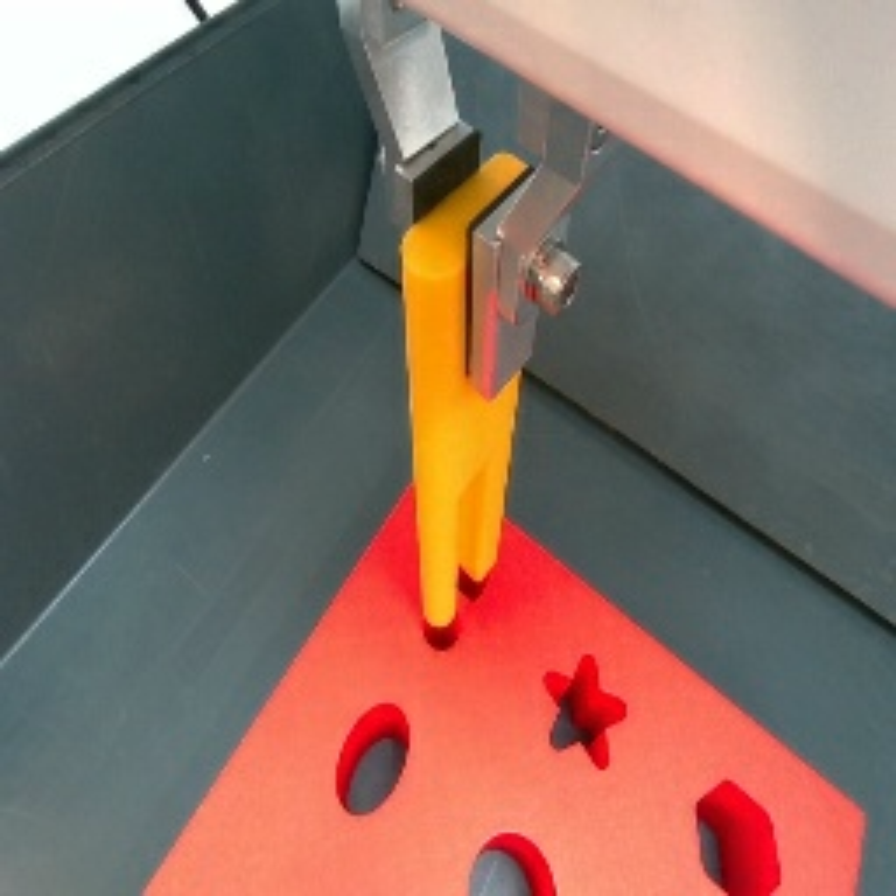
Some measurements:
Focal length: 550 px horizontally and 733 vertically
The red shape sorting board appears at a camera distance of twenty-eight centimetres.
